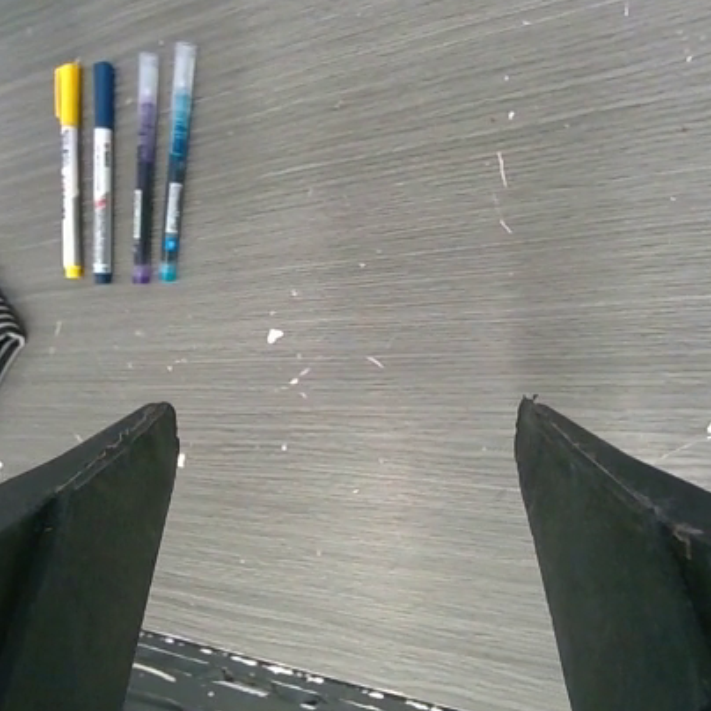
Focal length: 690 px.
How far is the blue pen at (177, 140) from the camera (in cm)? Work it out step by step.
Real size: about 14.1 cm
Opposite edges: (166, 280), (186, 42)
Size in pixels = sqrt((186 - 166)^2 + (280 - 42)^2) = 239 px
Distance from the camera = focal length * real size / size in pixels = 690 * 14.1 / 239 = 40.7 cm
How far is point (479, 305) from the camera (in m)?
0.330
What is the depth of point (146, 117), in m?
0.421
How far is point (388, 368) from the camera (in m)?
0.355
